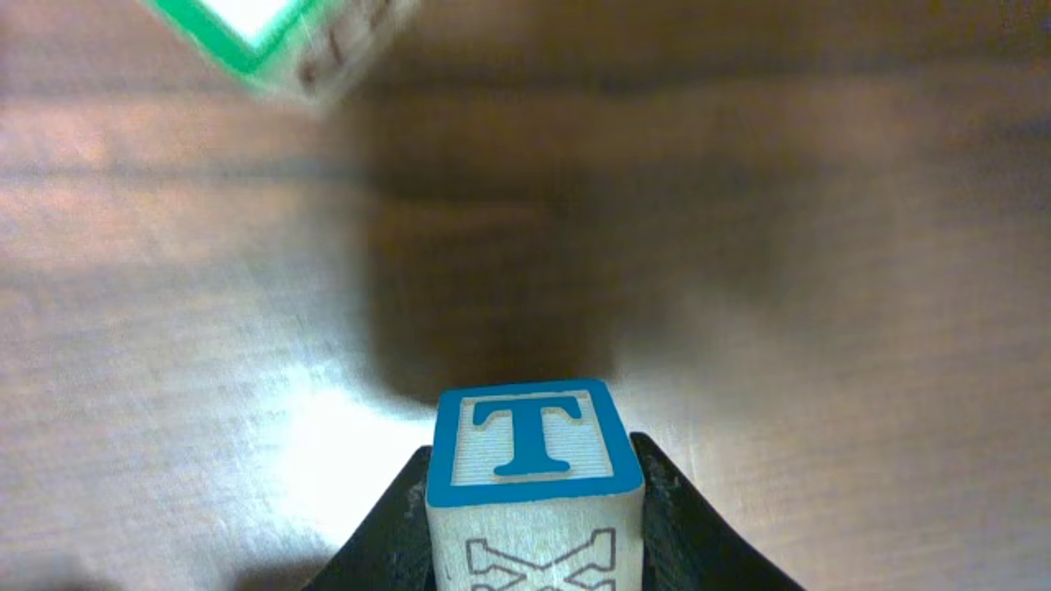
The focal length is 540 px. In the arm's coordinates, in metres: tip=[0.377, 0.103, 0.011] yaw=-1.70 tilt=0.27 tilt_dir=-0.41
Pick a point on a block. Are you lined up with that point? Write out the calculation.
Block: pixel (534, 475)
Spot straight below the gripper: (519, 488)
Error right in the picture ≈ 0.000 m
Error up in the picture ≈ 0.014 m
Picture right, in the arm's axes = (cos(yaw), sin(yaw)) = (cos(-1.70), sin(-1.70)) = (-0.129, -0.992)
Picture up, in the arm's axes = (-sin(yaw), cos(yaw)) = (0.992, -0.129)
Move = error right * picture right + error up * picture up = 0.000 * (-0.129, -0.992) + 0.014 * (0.992, -0.129) = (0.014, -0.002) m
New position = tip + move = (0.377, 0.103) + (0.014, -0.002) = (0.391, 0.101) m
Length of the move = sqrt(0.014^2 + (-0.002)^2) = 0.014 m
Lined up (within 0.02 m)? 0.014 < 0.02, so yes
